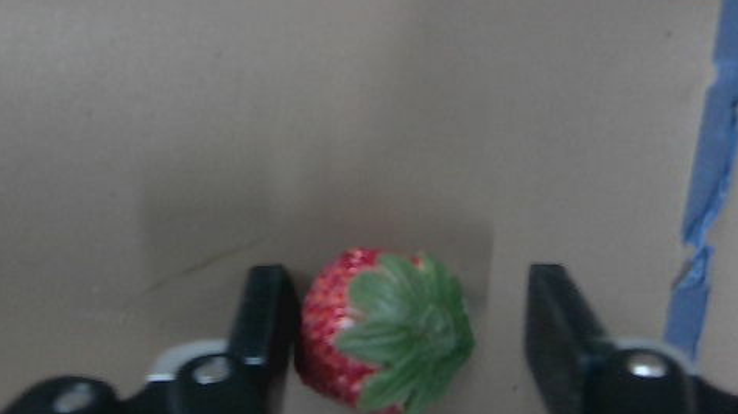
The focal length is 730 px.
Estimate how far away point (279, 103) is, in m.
0.140
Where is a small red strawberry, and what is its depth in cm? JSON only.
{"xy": [386, 332], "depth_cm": 12.6}
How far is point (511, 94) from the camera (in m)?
0.147
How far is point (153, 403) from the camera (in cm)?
10.4
